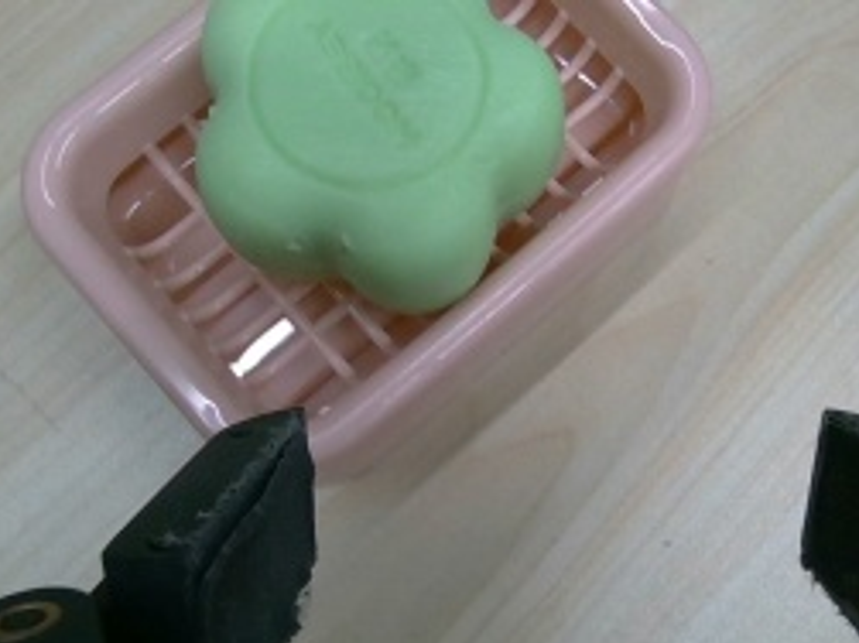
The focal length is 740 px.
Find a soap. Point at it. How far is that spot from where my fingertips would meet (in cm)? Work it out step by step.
Where the fingertips would meet: pixel (563, 453), depth ≈ 11.2 cm
Soap: pixel (381, 135), depth ≈ 12.0 cm
Ahead = object depth - fingertip depth = 12.0 - 11.2 = 0.8 cm
Right of the fingertips ≈ -2.9 cm
Down from the fingertips ≈ -5.1 cm
Straight-line distance = sqrt(ahead^2 + right^2 + down^2) = sqrt(0.8^2 + (-2.9)^2 + (-5.1)^2) = 5.9 cm
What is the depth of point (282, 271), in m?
0.133
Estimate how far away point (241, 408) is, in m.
0.133
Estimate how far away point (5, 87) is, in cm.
17.0
